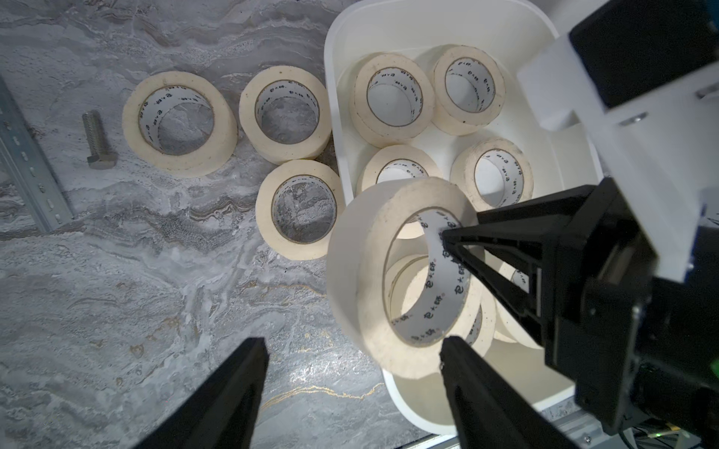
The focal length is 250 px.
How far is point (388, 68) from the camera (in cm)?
34.6
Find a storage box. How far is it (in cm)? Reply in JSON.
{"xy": [428, 23], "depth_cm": 34.2}
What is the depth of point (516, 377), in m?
0.306
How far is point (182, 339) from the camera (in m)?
0.299
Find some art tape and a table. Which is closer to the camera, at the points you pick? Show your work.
Art tape: at (360, 105), depth ≈ 32.9 cm
Table: at (116, 291), depth ≈ 29.4 cm
Compare the depths: 29.4 < 32.9
Closer: table
